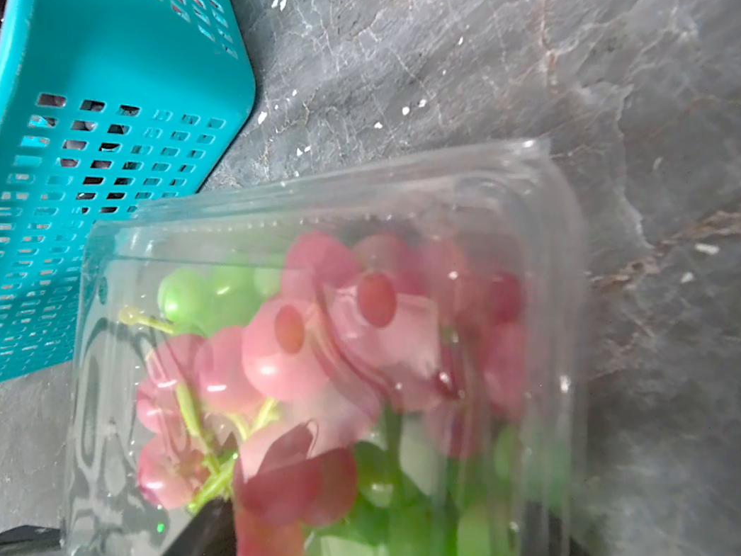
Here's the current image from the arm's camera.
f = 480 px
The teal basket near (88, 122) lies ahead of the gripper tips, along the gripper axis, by 0.127 meters.
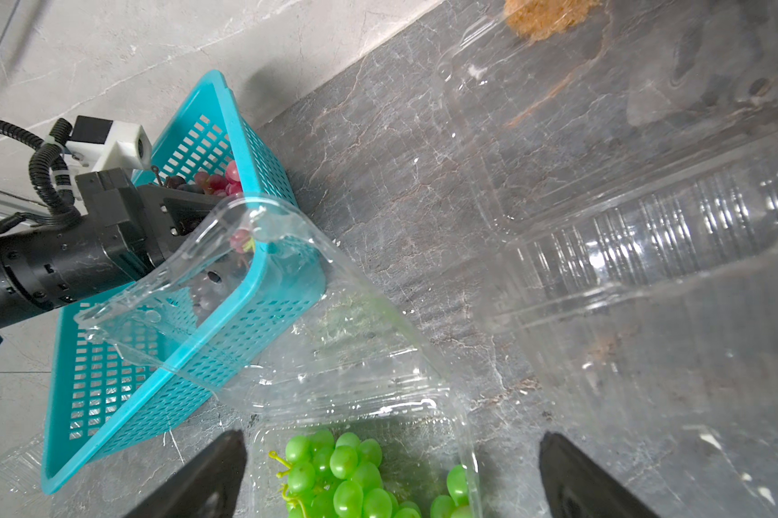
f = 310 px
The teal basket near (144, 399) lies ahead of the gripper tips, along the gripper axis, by 0.111 meters.
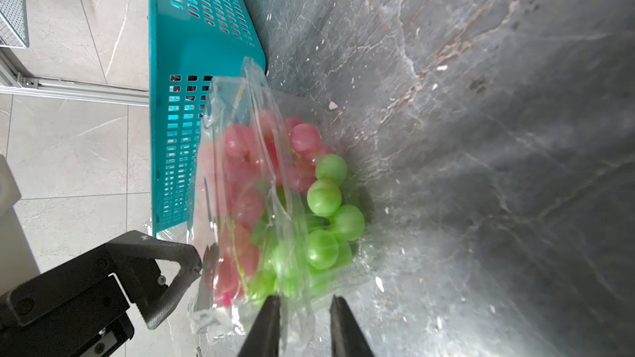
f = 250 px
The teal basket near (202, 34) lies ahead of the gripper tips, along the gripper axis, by 0.169 meters.
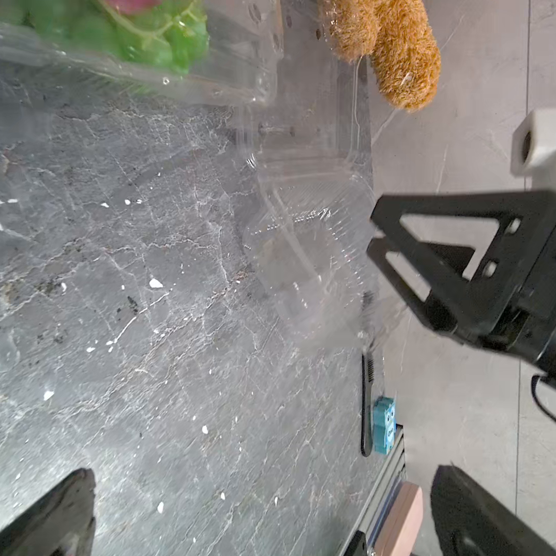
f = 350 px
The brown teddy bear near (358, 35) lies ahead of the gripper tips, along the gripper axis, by 0.317 meters.
